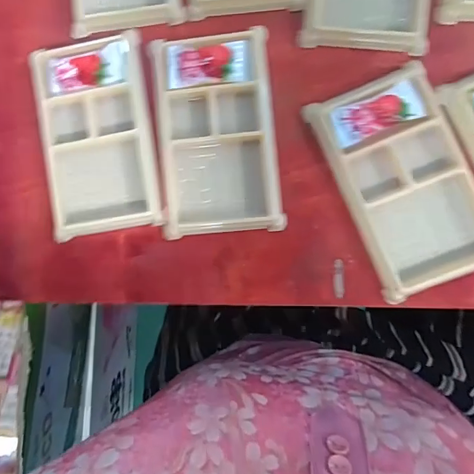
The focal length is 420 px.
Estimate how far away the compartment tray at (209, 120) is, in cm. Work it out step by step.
Edge pixels: (209, 36), (225, 232)
True size ≈ 13.4 cm
Size in the image = √((225 - 209)² + (232 - 36)²) = 197 px
Depth = focal length · true size / size in the image = 420 · 13.4 / 197 = 28.6 cm
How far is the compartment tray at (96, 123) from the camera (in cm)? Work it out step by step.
Edge pixels: (82, 42), (109, 232)
True size ≈ 13.5 cm
Size in the image = √((109 - 82)² + (232 - 42)²) = 192 px
Depth = focal length · true size / size in the image = 420 · 13.5 / 192 = 29.5 cm
